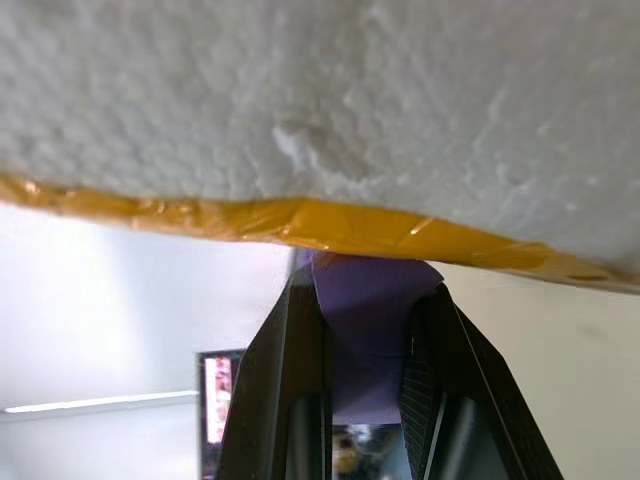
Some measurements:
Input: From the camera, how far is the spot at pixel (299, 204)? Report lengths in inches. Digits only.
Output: 2.4
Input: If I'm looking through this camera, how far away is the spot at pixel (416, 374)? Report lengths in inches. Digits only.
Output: 2.8
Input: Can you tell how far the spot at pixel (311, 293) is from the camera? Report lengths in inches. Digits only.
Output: 2.9
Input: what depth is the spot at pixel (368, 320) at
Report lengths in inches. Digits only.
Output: 2.8
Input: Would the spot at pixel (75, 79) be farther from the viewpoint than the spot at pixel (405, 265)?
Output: No
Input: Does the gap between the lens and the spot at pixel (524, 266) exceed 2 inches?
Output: Yes
